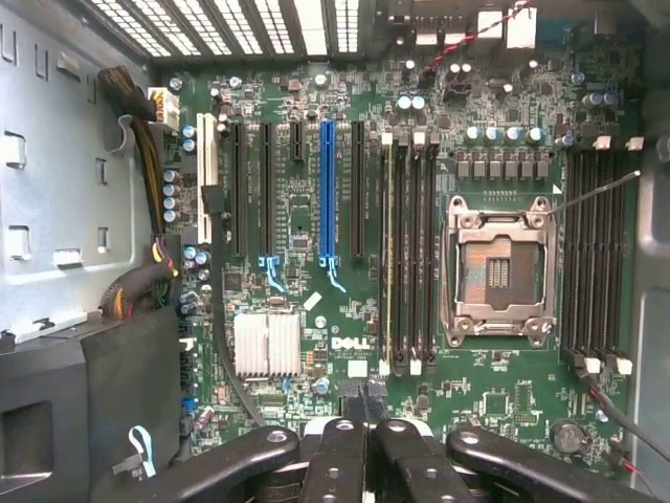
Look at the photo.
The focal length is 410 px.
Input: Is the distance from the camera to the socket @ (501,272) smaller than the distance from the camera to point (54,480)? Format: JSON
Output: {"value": false}
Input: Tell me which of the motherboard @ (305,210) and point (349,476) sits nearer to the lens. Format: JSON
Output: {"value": "point (349,476)"}
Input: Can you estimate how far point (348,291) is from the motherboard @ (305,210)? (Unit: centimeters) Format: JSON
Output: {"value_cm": 6.4}
